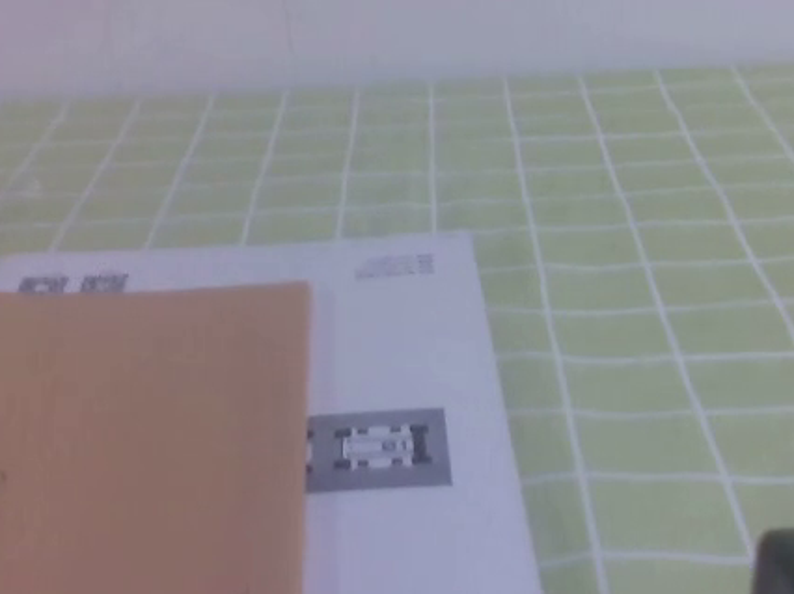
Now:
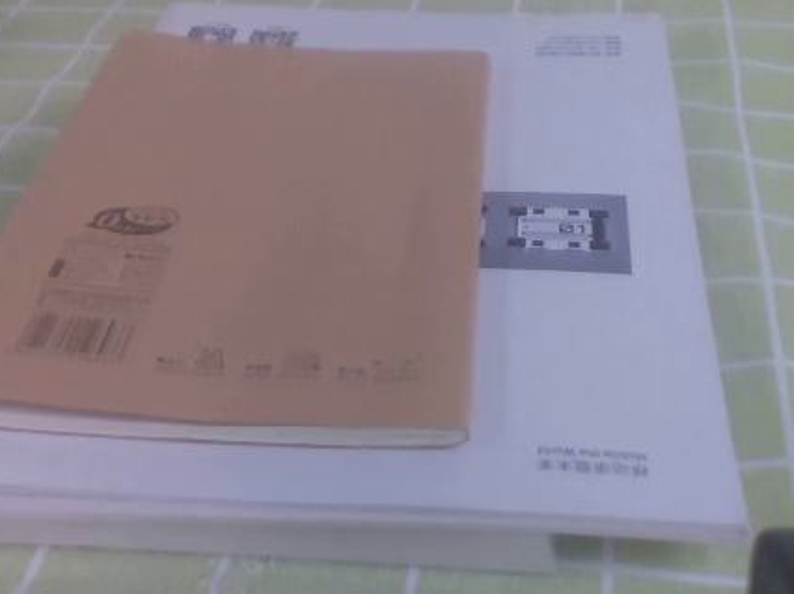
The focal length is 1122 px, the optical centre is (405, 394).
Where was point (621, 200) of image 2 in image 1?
[439, 412]
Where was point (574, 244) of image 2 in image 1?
[397, 461]
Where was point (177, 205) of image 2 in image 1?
[5, 463]
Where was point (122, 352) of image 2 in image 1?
out of view
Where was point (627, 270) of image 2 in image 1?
[447, 481]
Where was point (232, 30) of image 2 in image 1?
[63, 279]
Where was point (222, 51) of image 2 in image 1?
[52, 302]
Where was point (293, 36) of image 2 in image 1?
[124, 279]
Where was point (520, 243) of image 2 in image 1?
[346, 464]
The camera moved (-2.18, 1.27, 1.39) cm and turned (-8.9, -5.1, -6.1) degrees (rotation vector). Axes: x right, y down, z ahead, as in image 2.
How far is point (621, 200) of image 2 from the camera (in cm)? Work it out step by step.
Match in image 1: (439, 412)
Lens distortion: small
With the camera's turn undone = (439, 412) rotated by (8.9, 5.1, 6.1) degrees = (548, 245)
Shift in x = 548 - 621 = -73 px
Pixels from centre = 548 - 405 = 143 px
Depth = (focal length * move right - pixels from centre * move ahead) / shift = (1122 * (-2.18) - 143 * 1.39) / (-73) = (-2445.96 - 198.77) / (-73) = -2644.73 / (-73) = 36.2 cm
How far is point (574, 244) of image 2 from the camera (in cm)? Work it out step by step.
Match in image 1: (397, 461)
Lens distortion: small
With the camera's turn undone = (397, 461) rotated by (8.9, 5.1, 6.1) degrees = (499, 291)
Shift in x = 499 - 574 = -75 px
Pixels from centre = 499 - 405 = 94 px
Depth = (focal length * move right - pixels from centre * move ahead) / shift = (1122 * (-2.18) - 94 * 1.39) / (-75) = (-2445.96 - 130.66) / (-75) = -2576.62 / (-75) = 34.4 cm
